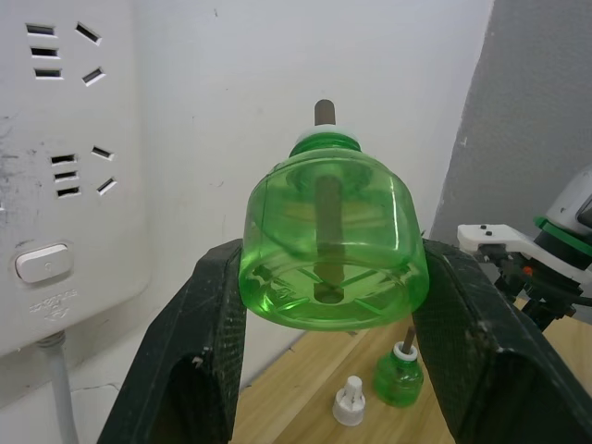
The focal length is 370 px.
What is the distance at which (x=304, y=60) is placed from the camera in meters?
0.266

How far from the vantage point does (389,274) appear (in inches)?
2.94

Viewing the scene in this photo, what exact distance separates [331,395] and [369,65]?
313 millimetres

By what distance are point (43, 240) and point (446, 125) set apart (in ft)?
1.892

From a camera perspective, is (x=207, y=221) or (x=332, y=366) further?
(x=332, y=366)

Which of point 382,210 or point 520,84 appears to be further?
point 520,84

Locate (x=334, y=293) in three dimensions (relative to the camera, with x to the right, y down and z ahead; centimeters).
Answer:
(0.9, 1.6, 8.0)

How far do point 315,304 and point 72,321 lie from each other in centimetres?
12.4

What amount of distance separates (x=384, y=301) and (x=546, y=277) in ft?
0.722

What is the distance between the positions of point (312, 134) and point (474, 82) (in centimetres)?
60.3

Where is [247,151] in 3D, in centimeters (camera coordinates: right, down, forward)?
(-3.0, -4.7, 25.2)

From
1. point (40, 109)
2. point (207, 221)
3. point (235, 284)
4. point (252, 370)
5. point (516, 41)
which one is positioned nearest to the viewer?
point (235, 284)

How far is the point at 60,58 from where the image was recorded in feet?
0.395

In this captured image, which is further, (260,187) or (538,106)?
(538,106)

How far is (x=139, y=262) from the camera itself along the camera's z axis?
0.171 meters

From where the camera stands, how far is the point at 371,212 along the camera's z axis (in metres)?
0.077

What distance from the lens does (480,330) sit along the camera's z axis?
6.0 centimetres

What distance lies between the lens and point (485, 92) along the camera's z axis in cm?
59.1

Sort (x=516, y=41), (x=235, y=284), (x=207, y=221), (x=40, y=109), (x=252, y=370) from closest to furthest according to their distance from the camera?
(x=235, y=284) < (x=40, y=109) < (x=207, y=221) < (x=252, y=370) < (x=516, y=41)

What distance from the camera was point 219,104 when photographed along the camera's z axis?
0.722ft

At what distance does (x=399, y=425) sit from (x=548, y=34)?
22.09 inches

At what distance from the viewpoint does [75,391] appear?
0.650ft

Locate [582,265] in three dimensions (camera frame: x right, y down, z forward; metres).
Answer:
(0.186, 0.029, 0.229)
